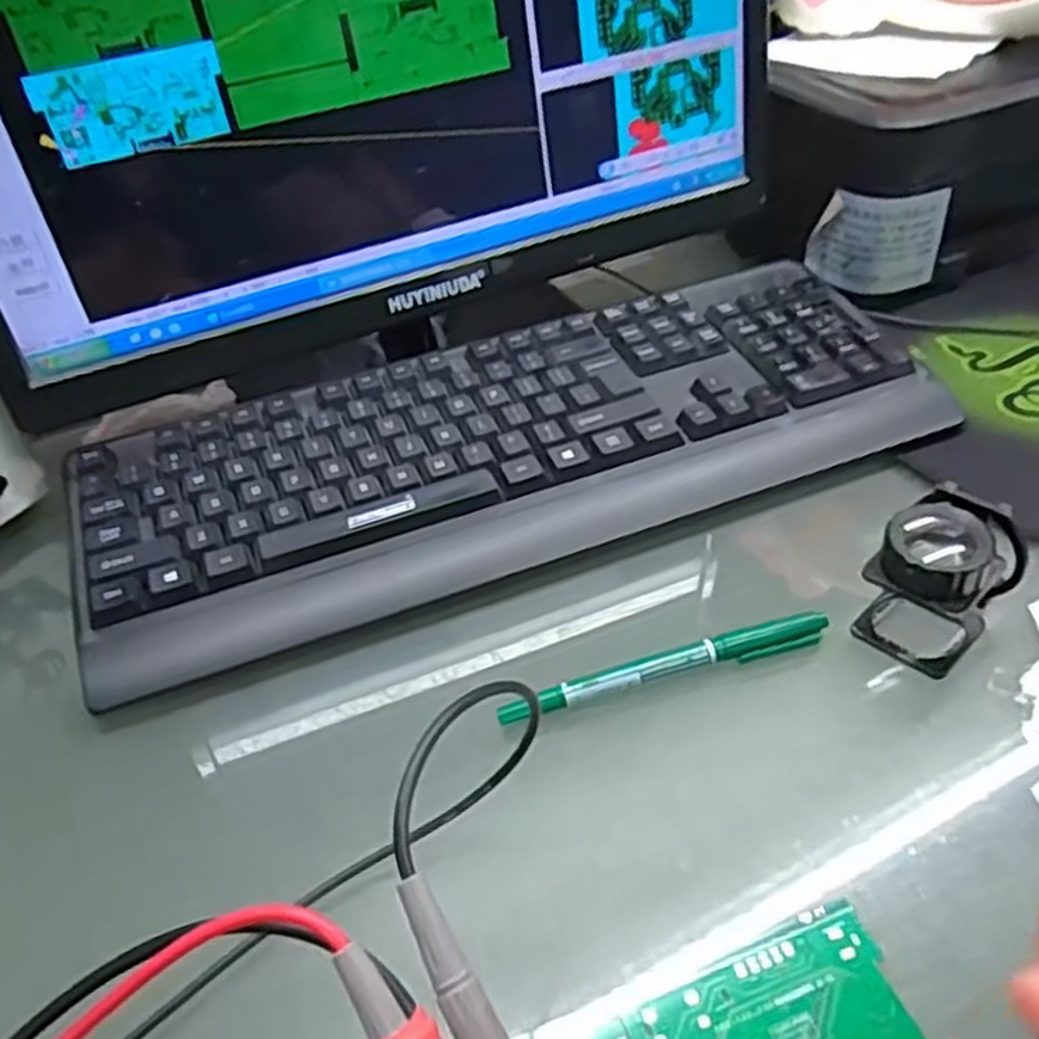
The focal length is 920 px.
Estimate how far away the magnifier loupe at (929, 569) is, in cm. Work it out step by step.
Edges: (985, 500), (895, 661)
Actual size across the line of sight ≈ 7.4 cm
Size in the image = √((985 − 895)² + (661 − 500)²) = 184 px
Depth = focal length × actual size ÷ size in the image = 920 × 7.4 ÷ 184 = 37.0 cm
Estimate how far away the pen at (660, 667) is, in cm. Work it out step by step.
Edges: (496, 713), (828, 623)
Actual size across the line of sight ≈ 13.9 cm
Size in the image = √((828 − 496)² + (713 − 623)²) = 344 px
Depth = focal length × actual size ÷ size in the image = 920 × 13.9 ÷ 344 = 37.2 cm
